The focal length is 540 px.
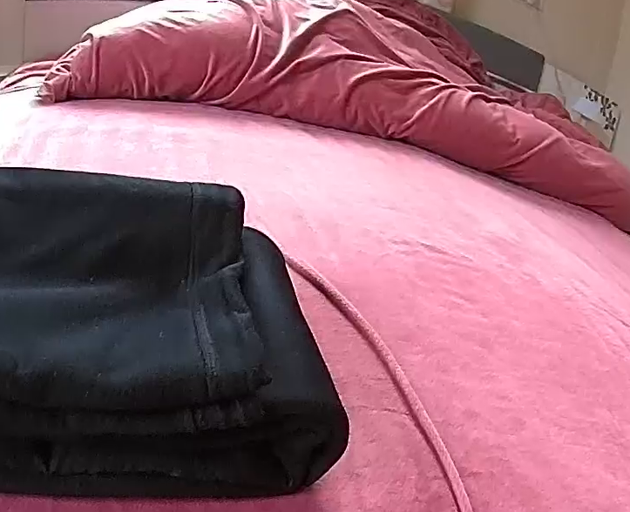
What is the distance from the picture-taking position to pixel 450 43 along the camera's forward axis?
1.771 meters

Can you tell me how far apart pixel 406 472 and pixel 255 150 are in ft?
2.010

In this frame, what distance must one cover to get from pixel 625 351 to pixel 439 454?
0.401 m

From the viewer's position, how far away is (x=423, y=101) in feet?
3.746

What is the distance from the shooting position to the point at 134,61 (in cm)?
98.4

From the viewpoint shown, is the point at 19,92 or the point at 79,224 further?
the point at 19,92

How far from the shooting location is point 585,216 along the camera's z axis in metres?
1.208

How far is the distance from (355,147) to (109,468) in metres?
0.854

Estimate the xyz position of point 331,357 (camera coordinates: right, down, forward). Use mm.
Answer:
(12, 70, 371)

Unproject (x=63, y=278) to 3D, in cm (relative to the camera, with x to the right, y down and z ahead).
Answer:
(-14.1, 0.8, 28.2)

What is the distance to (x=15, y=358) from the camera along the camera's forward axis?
0.645ft

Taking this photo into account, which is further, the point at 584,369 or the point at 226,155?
the point at 226,155

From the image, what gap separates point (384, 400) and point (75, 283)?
8.16 inches

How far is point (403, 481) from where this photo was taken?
28.5 centimetres

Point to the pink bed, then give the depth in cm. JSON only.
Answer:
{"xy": [564, 370], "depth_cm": 46.9}

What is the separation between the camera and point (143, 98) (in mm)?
1023

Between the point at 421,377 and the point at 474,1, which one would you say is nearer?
the point at 421,377

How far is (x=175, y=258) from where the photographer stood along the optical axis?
31.7 centimetres
